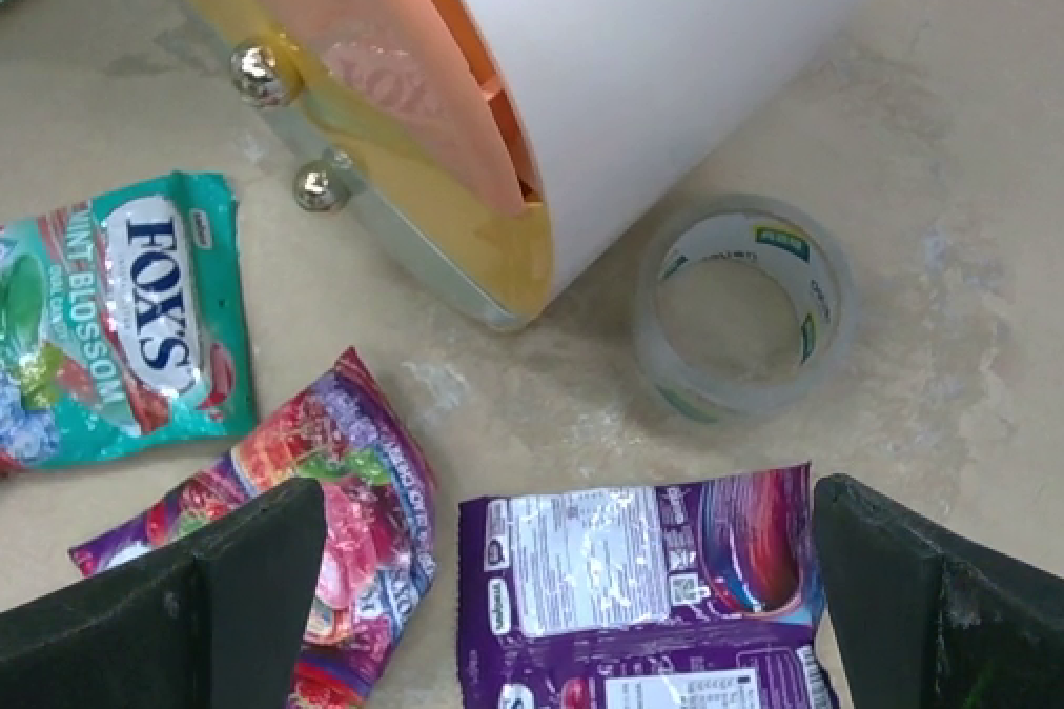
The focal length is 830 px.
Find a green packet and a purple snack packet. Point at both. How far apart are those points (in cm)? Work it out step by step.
Green packet: at (70, 335), depth ≈ 34.2 cm
Purple snack packet: at (640, 672), depth ≈ 32.9 cm
Difference in the image plane ≈ 27.3 cm
Depth difference = 34.2 - 32.9 = 1.3 cm
Straight-line distance = √(difference in the image plane² + depth difference²) = √(27.3² + 1.3²) = 27.3 cm
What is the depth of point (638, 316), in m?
0.35
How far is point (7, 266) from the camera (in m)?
0.35
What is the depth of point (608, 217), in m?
0.26
